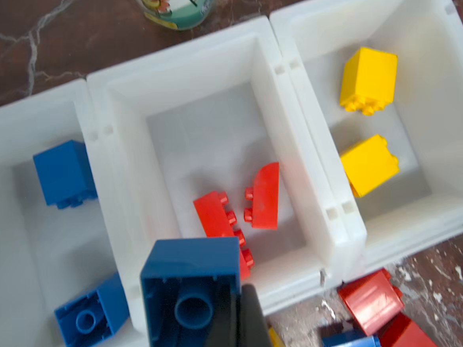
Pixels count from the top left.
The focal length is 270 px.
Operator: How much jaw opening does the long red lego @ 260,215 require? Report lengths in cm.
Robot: 2.5
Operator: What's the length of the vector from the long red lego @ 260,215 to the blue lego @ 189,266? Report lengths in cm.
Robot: 12.6
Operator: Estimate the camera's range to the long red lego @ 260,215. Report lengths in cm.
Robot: 20.1
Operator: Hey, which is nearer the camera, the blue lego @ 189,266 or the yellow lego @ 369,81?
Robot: blue lego
